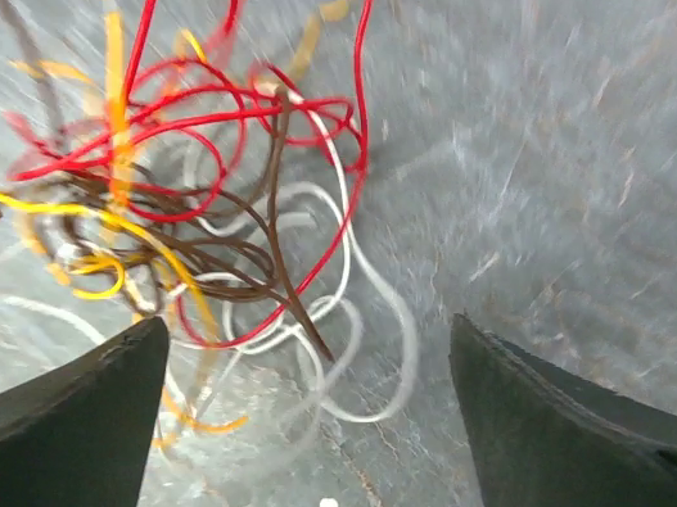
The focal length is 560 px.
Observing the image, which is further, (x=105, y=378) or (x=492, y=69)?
(x=492, y=69)

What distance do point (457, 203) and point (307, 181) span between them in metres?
0.051

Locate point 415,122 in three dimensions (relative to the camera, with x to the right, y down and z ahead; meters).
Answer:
(0.026, -0.044, 0.188)

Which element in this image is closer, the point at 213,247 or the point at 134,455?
the point at 134,455

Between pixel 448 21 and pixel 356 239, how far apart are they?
78 mm

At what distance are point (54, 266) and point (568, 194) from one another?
18.1 centimetres

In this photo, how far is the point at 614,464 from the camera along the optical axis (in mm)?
67

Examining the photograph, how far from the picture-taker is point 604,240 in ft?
0.620

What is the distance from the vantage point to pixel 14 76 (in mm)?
191

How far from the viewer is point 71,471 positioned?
0.084 meters

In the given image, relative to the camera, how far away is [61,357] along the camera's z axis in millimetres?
199

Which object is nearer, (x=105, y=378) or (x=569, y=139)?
(x=105, y=378)

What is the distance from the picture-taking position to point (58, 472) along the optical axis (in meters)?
0.081

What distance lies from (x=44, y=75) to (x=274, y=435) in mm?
152

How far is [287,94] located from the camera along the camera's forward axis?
7.41 inches

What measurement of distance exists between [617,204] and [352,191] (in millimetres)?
88

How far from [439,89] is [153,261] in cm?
11.5

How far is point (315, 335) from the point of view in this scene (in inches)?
7.67

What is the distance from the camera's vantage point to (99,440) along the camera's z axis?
96mm

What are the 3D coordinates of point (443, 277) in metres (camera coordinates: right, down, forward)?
(0.036, 0.008, 0.192)

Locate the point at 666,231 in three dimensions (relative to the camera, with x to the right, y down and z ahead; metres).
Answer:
(0.108, -0.007, 0.188)
